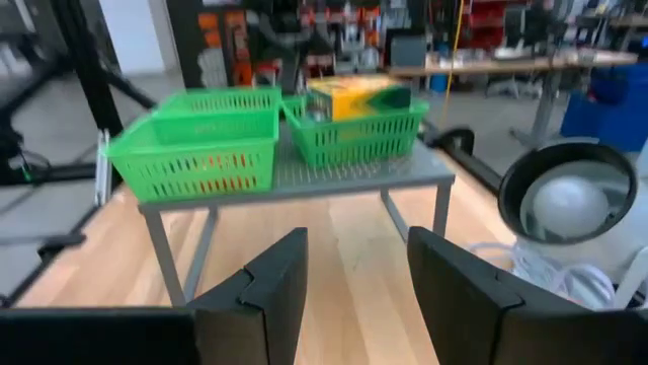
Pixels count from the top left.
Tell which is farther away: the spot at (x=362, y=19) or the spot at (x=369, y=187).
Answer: the spot at (x=362, y=19)
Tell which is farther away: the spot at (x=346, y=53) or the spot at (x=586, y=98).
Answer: the spot at (x=586, y=98)
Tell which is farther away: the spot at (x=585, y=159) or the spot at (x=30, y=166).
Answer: the spot at (x=30, y=166)
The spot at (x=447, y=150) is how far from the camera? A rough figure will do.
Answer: ~76 cm
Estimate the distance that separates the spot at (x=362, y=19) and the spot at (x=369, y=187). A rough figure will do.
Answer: ~207 cm
